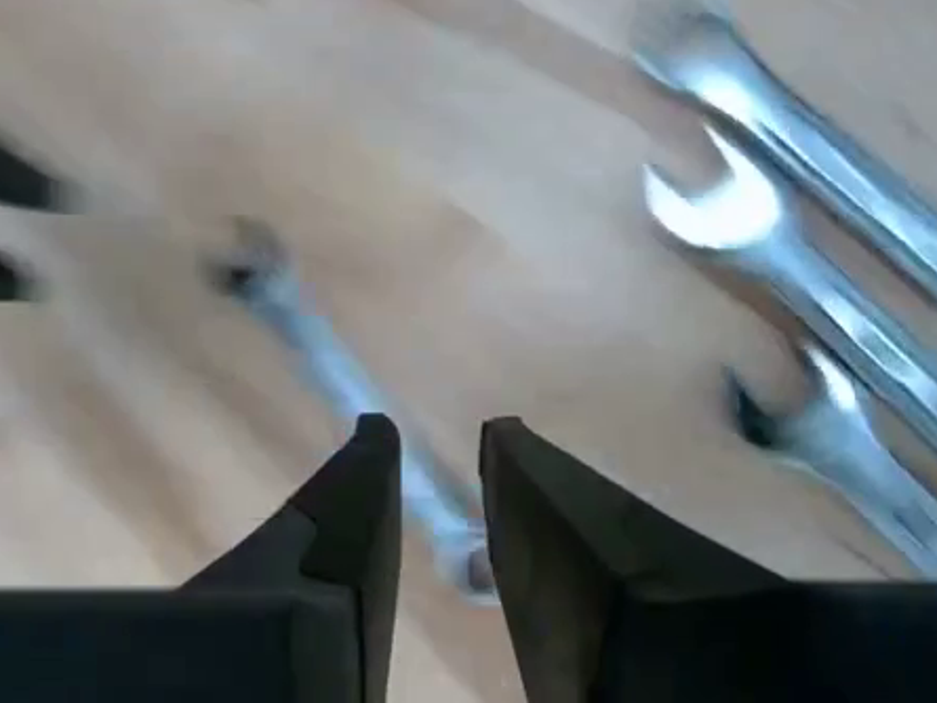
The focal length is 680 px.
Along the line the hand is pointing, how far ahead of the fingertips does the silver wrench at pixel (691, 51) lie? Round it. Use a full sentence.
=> Only counting the approach direction, the silver wrench at pixel (691, 51) is forward of the fingertip plane by 4 cm.
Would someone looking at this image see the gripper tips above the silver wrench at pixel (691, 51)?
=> No.
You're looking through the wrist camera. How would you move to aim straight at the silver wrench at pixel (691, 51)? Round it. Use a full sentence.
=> The gripper is lined up with the silver wrench at pixel (691, 51) once it moves 5 cm to the right and 6 cm up.
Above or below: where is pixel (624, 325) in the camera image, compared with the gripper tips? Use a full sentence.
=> Pixel (624, 325) appears above the gripper tips in the camera image.
